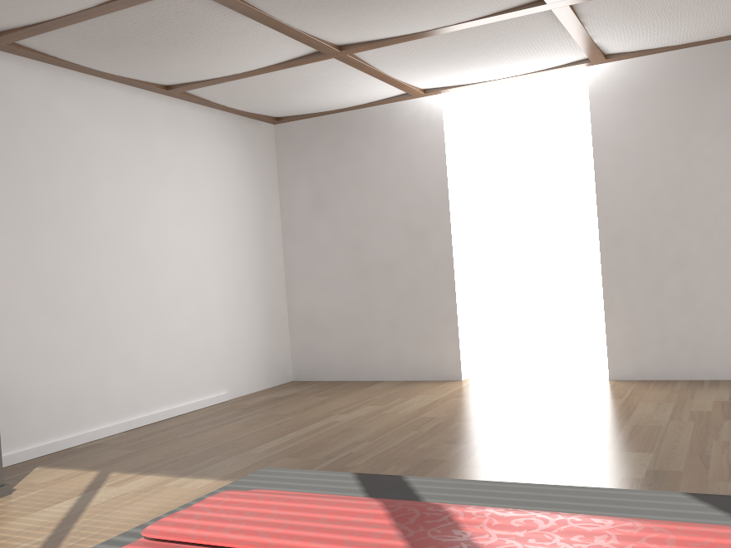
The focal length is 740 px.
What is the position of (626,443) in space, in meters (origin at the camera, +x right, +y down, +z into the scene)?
(1.32, 0.86, 3.71)

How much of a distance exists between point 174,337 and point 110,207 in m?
1.11

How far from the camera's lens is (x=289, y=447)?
4187mm

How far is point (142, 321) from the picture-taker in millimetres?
5304

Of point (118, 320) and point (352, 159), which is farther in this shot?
point (352, 159)

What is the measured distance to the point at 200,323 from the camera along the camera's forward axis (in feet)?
19.3

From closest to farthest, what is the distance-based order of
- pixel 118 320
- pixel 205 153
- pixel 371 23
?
pixel 371 23 → pixel 118 320 → pixel 205 153

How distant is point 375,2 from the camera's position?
3.73 metres

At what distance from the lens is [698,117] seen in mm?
5350

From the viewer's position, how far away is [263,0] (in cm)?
372

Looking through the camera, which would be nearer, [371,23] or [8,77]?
[371,23]

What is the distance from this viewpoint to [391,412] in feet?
16.5

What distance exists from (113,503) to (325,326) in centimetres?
361

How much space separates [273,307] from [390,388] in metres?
1.41

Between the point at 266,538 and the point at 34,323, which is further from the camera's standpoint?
the point at 34,323

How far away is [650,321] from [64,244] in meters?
4.20

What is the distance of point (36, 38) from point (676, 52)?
4319 mm

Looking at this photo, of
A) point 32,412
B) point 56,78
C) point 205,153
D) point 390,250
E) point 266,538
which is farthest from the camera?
point 390,250

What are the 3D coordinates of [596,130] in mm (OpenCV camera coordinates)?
(1786, -1106, 5675)

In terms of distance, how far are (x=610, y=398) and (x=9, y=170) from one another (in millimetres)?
4073

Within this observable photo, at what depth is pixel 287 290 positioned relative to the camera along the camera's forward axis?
7.00m

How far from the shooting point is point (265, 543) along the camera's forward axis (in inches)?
65.5

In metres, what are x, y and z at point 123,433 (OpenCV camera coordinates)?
(-1.64, 1.08, 5.01)
